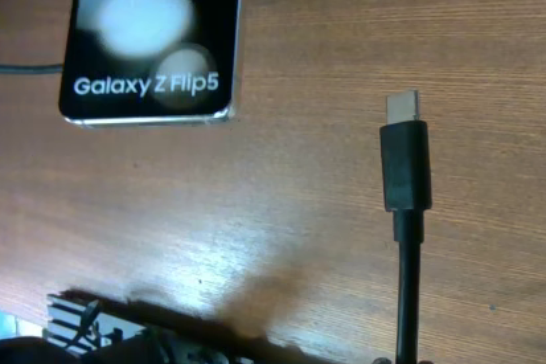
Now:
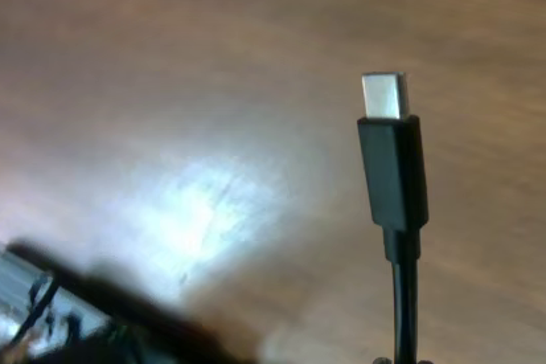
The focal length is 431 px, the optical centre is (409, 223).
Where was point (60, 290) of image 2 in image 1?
[102, 314]
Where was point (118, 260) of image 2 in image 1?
[148, 281]
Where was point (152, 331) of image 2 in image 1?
[180, 336]
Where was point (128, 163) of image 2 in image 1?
[150, 198]
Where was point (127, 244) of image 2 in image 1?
[154, 265]
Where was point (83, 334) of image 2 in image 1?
[124, 339]
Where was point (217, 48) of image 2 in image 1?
hidden
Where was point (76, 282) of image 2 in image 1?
[116, 309]
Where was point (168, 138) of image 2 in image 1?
[178, 170]
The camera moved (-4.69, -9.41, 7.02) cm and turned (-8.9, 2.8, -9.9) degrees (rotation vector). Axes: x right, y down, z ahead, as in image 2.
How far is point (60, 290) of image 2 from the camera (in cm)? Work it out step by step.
In image 1: (102, 314)
Lens distortion: too large to triangulate
Depth by eye: about 38.6 cm
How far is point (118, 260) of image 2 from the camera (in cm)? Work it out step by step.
In image 1: (148, 281)
Lens distortion: small
Without the rotation = (148, 281) rotated by (8.9, -2.8, 9.9) degrees = (118, 166)
Disparity in y = 166 - 260 = -94 px
Pixels from centre = 166 - 223 = -57 px
Depth = (focal length * move down - pixels from centre * move ahead) / disparity = (431 * (-9.41) - (-57) * 7.02) / (-94) = (-4055.71 - (-400.14)) / (-94) = -3655.57 / (-94) = 38.9 cm
